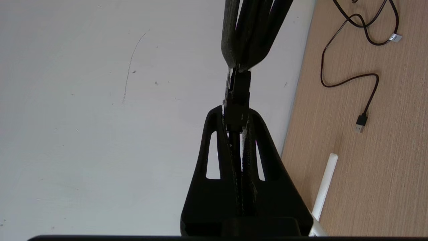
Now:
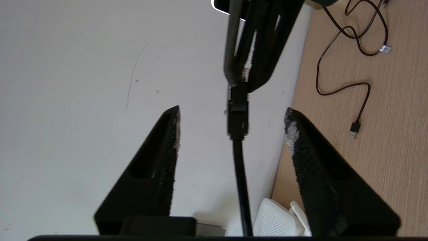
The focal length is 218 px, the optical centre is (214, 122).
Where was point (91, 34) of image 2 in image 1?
[86, 23]
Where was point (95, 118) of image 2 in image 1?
[91, 111]
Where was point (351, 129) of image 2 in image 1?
[358, 122]
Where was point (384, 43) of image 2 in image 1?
[394, 32]
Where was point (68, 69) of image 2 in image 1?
[62, 59]
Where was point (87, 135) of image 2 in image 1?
[84, 129]
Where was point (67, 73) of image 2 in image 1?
[61, 64]
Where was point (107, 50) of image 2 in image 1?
[102, 39]
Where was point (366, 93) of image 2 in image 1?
[374, 85]
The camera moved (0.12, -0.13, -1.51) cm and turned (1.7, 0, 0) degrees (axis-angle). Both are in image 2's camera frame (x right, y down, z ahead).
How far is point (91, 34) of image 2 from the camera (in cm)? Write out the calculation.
Match in image 1: (86, 23)
Lens distortion: small
Corrected for the turn = (86, 23) rotated by (-1.7, 0, 0) degrees = (88, 31)
Parallax in x = 88 - 91 = -3 px, too small to triangulate
Depth ~ 43.9 cm
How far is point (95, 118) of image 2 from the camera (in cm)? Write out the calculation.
Match in image 1: (91, 111)
Lens distortion: small
Corrected for the turn = (91, 111) rotated by (-1.7, 0, 0) degrees = (91, 117)
Parallax in x = 91 - 95 = -4 px, too small to triangulate
Depth ~ 43.2 cm
